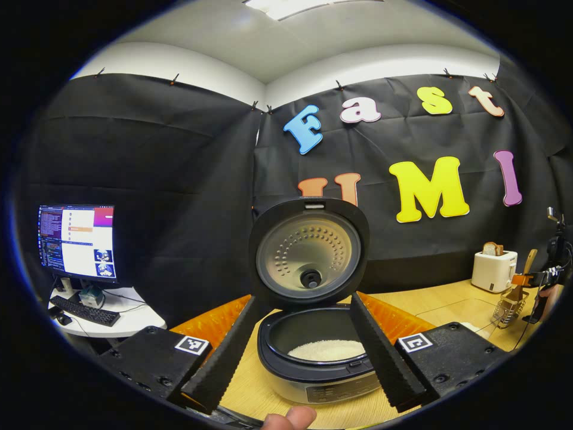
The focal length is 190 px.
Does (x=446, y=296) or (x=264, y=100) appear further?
(x=264, y=100)

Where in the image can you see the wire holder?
(508, 308)

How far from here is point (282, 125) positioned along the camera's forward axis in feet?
3.33

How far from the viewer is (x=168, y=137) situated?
26.97 inches

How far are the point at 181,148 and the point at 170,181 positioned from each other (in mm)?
184

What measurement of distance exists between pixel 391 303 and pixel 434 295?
179 mm

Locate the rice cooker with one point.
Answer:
(317, 359)

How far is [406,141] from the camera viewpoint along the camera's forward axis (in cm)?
62.7

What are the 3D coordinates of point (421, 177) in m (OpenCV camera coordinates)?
(0.526, -0.173, 0.592)

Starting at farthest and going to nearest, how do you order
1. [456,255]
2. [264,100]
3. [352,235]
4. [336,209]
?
[264,100], [456,255], [352,235], [336,209]

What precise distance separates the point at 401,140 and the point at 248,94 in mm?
1419

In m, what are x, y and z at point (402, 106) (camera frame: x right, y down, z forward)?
(0.527, -0.589, 0.627)

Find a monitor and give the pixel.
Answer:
(77, 242)

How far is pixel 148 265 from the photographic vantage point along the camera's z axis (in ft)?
2.11

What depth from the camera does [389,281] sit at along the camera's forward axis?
2.124ft

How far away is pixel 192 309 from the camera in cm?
72.6

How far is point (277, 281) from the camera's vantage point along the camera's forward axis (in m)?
0.32

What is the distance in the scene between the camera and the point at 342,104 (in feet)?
2.66

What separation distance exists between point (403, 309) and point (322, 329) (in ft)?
1.21

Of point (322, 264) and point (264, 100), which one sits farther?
point (264, 100)
